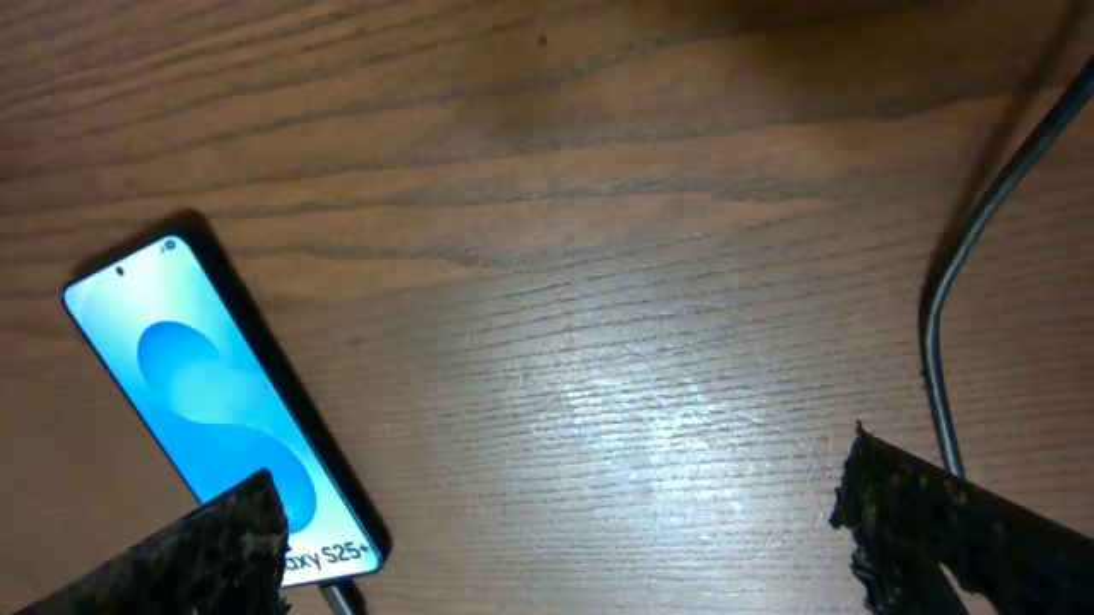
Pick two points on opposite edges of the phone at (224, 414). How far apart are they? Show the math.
Physical span: about 15.3 cm
Opposite edges: (128, 253), (325, 582)
Apparent span = sqrt((325 - 128)^2 + (582 - 253)^2) = 383 px
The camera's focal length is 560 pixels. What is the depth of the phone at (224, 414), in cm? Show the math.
Distance from the camera = focal length * physical span / apparent span = 560 * 15.3 / 383 = 22.4 cm
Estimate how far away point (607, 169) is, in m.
0.17
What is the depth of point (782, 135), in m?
0.15
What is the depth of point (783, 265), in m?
0.17
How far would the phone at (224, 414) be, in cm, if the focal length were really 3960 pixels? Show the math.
Distance from the camera = focal length * physical span / apparent span = 3960 * 15.3 / 383 = 158.2 cm
